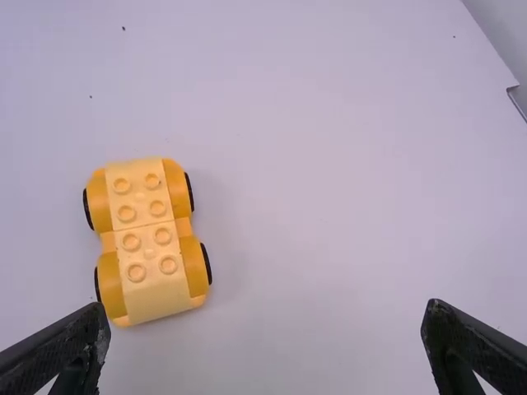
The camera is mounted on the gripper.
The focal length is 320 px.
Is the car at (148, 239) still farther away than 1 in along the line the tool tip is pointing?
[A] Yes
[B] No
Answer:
[A]
